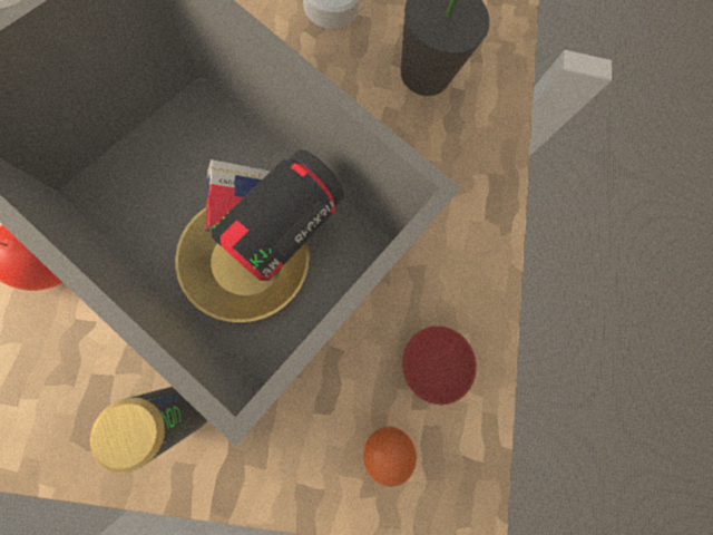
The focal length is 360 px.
the jar near <280, 214> depth value: 32.9 centimetres
depth reading for the ball near <390, 456>: 35.4 centimetres
depth to the bowl near <439, 365>: 42.9 centimetres
closest to lens, the can near <142, 428> or the point at <65, 524>: the can near <142, 428>
